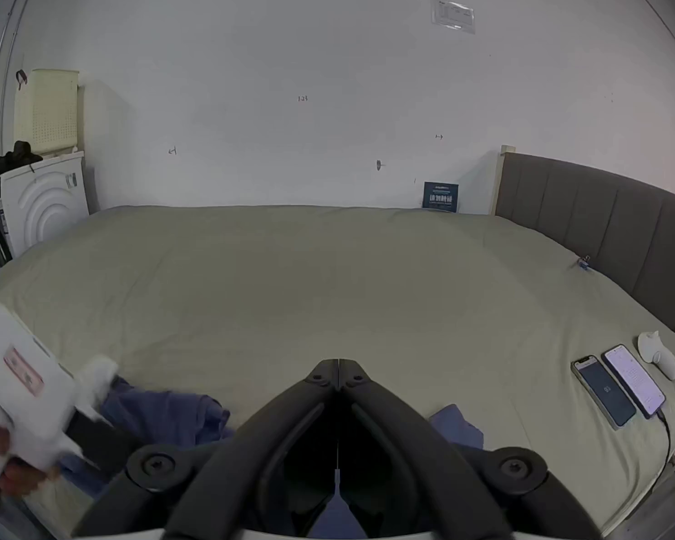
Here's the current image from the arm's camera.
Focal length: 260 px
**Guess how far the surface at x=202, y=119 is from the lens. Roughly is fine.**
938 mm.

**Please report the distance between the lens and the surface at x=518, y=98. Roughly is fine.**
883 mm.

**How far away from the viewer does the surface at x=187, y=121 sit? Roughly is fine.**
934 mm.

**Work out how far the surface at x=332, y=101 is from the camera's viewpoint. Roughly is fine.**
932 mm.

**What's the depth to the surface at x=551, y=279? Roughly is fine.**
483 mm.

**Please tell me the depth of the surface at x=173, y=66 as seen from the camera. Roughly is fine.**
794 mm.

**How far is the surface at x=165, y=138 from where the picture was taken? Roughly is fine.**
961 mm.

